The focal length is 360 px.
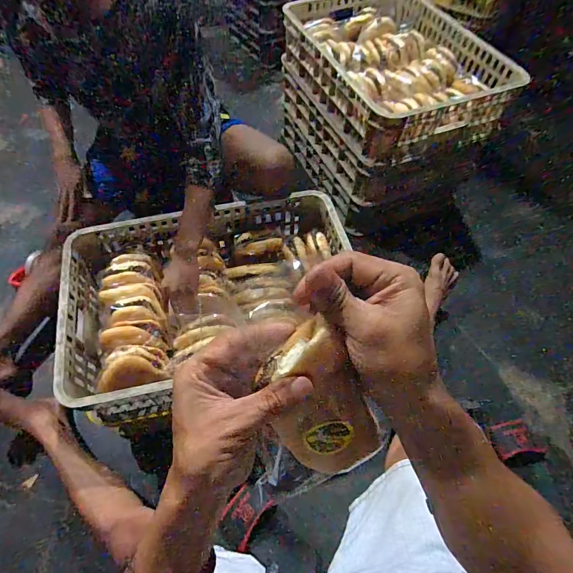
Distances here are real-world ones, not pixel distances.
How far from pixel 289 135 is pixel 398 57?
15.26 inches

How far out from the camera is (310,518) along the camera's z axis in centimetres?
73.1

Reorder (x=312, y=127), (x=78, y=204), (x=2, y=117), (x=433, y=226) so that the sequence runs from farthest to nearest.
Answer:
1. (x=2, y=117)
2. (x=312, y=127)
3. (x=433, y=226)
4. (x=78, y=204)

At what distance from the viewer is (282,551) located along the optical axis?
0.693 metres

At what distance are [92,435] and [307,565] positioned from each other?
55.6 cm

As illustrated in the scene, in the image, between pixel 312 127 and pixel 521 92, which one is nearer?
pixel 521 92

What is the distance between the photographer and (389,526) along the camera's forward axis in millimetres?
556

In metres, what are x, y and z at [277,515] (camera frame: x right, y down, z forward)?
(-0.020, 0.481, 0.731)

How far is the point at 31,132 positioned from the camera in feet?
4.577

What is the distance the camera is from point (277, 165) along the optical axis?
0.846 m

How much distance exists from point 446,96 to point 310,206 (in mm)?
482

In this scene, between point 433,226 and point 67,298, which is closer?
point 67,298

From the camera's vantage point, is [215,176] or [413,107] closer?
[215,176]

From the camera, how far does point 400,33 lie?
1.146 m

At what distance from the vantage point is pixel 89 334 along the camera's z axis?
2.471ft

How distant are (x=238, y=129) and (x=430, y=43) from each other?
683mm

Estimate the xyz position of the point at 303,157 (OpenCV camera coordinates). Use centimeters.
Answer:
(5.1, -42.8, 125.6)

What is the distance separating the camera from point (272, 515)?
728mm

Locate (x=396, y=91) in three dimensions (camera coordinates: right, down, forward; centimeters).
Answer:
(29.0, -51.8, 103.3)

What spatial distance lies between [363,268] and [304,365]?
0.075 meters

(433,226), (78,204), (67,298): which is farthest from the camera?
(433,226)

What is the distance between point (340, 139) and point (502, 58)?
42.0cm

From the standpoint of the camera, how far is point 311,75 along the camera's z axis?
1.057 meters
